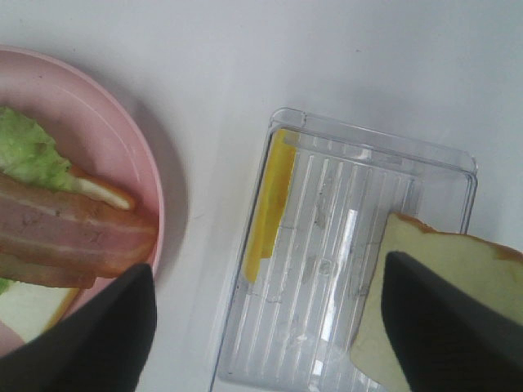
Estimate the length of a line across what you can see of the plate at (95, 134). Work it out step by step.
Actual span ~ 13.6 cm
Edges: (7, 46), (164, 218)
Apparent span = sqrt((164 - 7)**2 + (218 - 46)**2) = 233 px
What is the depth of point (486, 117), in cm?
30.6
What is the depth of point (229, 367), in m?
0.29
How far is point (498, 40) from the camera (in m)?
0.31
